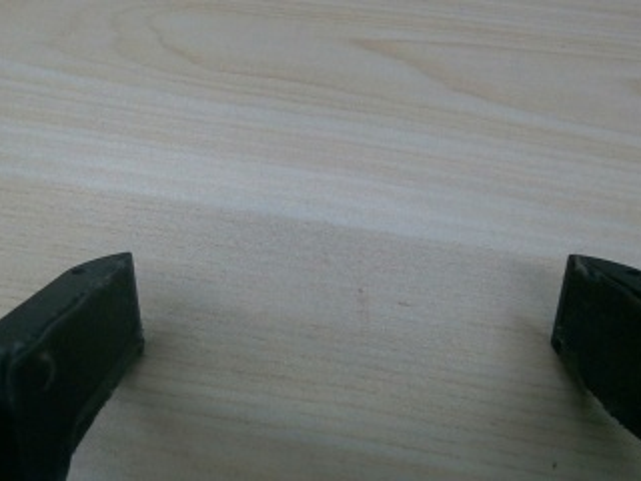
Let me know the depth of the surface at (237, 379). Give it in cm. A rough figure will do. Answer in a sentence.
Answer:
From the viewpoint of this photo, the surface at (237, 379) is 9 centimeters away.
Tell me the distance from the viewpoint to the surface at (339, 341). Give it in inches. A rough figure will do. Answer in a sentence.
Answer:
Along the camera's viewing axis, the surface at (339, 341) is 4 inches out.
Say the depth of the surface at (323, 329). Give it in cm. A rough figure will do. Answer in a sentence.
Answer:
The depth of the surface at (323, 329) is 10 centimeters.
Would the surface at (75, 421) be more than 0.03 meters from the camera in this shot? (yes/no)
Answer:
Yes.
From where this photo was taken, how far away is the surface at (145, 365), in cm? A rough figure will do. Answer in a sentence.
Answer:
The distance between the lens and the surface at (145, 365) is 9 centimeters.
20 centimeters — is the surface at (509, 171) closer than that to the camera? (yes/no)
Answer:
Yes.
